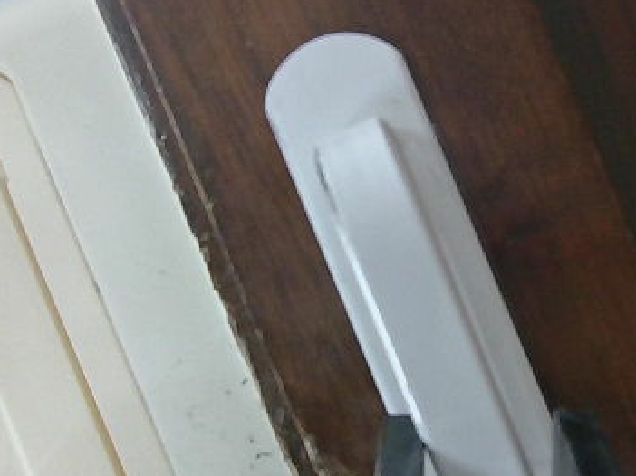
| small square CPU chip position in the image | not found |
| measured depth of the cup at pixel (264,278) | can't see any cup |
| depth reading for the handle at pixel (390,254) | 14.4 cm |
